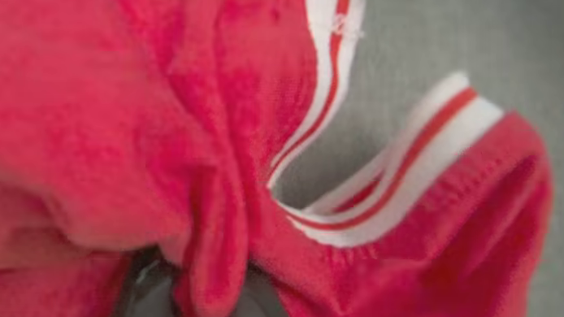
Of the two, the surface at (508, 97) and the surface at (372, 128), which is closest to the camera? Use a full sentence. Of the surface at (508, 97) and the surface at (372, 128), the one in front from the camera's view is the surface at (372, 128).
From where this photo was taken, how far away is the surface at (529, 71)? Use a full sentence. The estimated depth of the surface at (529, 71) from the camera is 206 millimeters.
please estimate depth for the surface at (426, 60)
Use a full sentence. The picture puts the surface at (426, 60) at a depth of 188 millimeters.
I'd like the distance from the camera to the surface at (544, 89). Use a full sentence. Along the camera's viewing axis, the surface at (544, 89) is 206 millimeters out.
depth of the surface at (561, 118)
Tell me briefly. The depth at the surface at (561, 118) is 204 millimeters.
